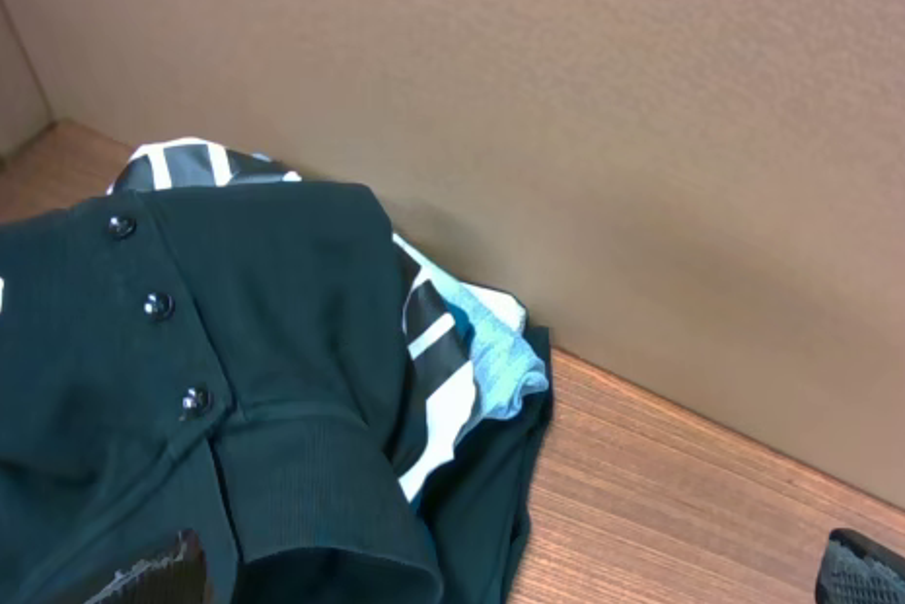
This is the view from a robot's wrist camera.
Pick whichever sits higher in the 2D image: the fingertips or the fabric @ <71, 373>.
the fabric @ <71, 373>
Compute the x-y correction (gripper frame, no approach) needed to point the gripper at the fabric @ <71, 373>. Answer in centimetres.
17 centimetres to the left / 4 centimetres down
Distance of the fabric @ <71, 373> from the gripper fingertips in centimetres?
22 centimetres
